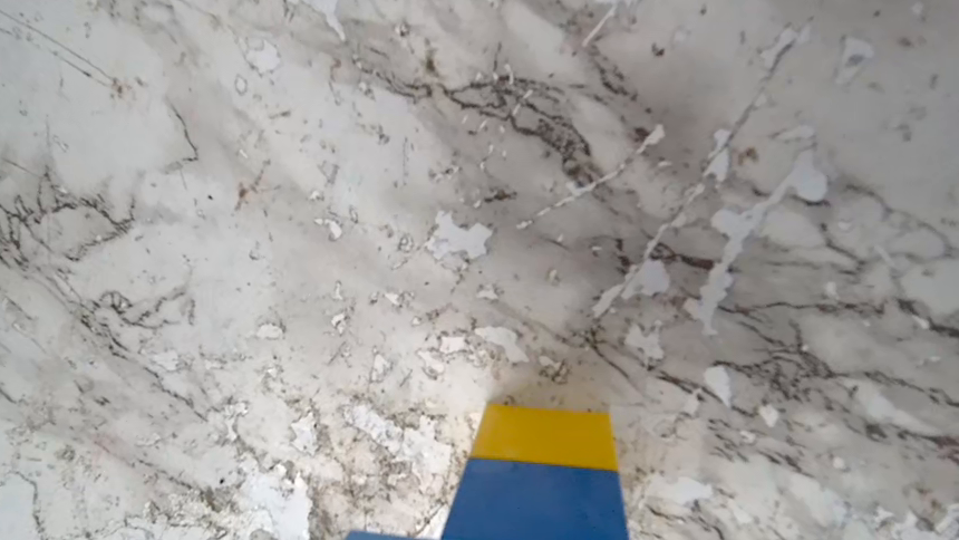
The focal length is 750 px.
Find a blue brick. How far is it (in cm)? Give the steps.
Position in the image: (551, 509)
Edges: (454, 496), (624, 517)
Apparent size = sqrt((624 - 454)^2 + (517 - 496)^2) = 171 px
Actual size ≈ 3.4 cm
Depth = focal length * actual size / apparent size = 750 * 3.4 / 171 = 14.9 cm
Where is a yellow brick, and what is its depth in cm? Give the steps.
Position in the image: (522, 434)
Edges: (479, 429), (613, 442)
Apparent size = sqrt((613 - 479)^2 + (442 - 429)^2) = 135 px
Actual size ≈ 3.1 cm
Depth = focal length * actual size / apparent size = 750 * 3.1 / 135 = 17.2 cm
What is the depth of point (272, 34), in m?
0.194
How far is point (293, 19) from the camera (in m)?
0.192
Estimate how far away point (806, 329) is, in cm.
17.7
